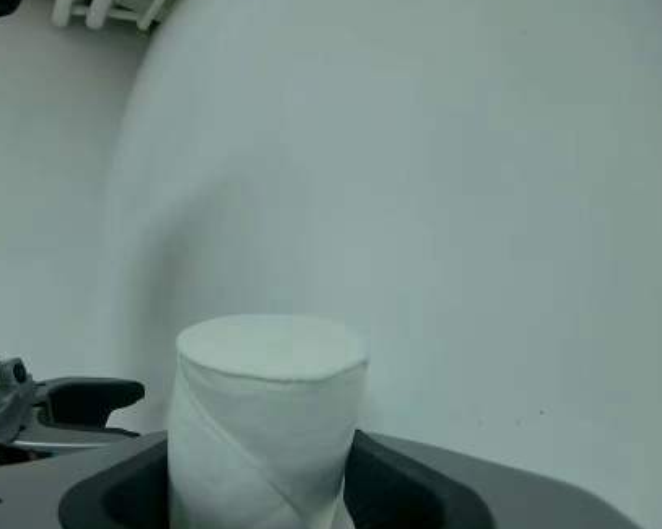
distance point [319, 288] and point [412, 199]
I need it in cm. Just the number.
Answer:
6.1
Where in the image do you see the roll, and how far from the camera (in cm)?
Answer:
[267, 482], 5.8 cm
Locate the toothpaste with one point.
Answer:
No toothpaste in this image
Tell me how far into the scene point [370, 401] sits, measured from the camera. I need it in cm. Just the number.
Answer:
10.3
